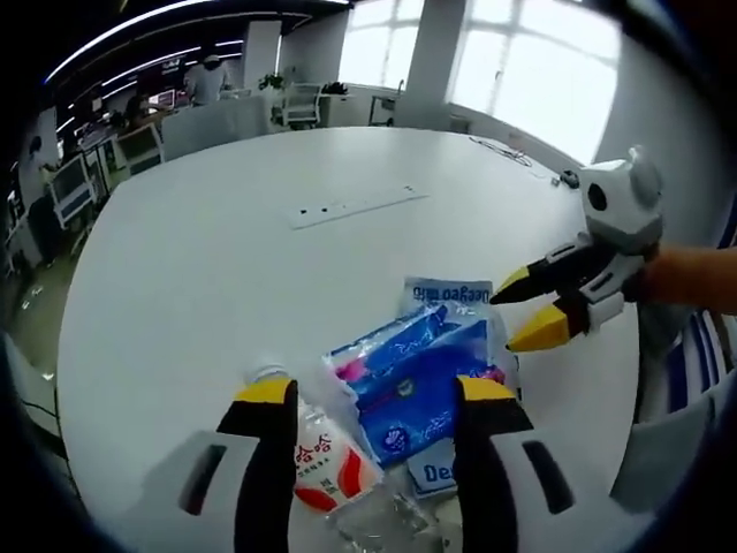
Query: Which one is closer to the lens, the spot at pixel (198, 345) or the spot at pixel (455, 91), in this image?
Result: The spot at pixel (198, 345) is nearer the lens.
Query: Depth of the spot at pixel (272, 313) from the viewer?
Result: Around 22.0 cm.
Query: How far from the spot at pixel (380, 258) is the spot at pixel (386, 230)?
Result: Around 6.3 cm, point to point.
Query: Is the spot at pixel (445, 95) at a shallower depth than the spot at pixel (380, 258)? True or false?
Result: false
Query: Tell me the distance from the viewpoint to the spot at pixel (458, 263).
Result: About 32.1 cm from the camera.
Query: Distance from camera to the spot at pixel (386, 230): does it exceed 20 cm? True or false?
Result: true
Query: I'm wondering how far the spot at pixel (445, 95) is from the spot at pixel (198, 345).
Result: The distance is about 297.3 cm.
